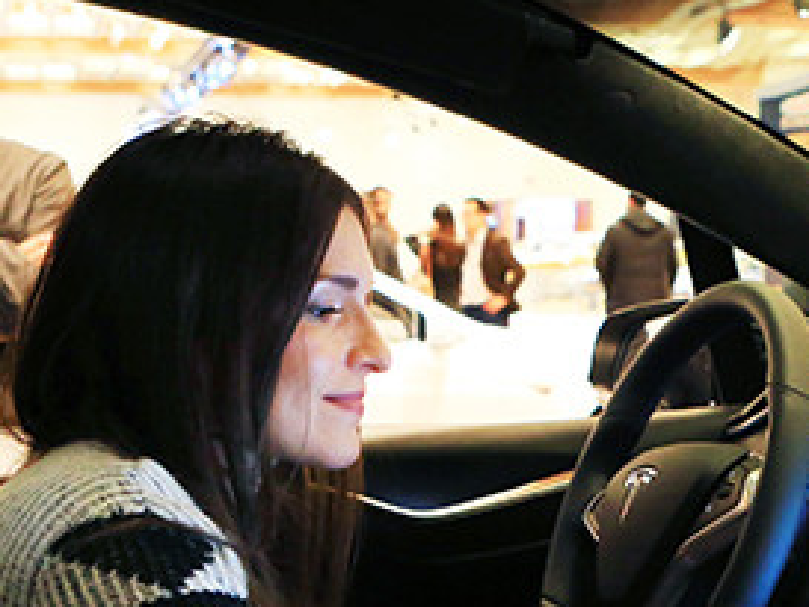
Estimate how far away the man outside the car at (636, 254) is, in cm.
463.5
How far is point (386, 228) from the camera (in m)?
5.293
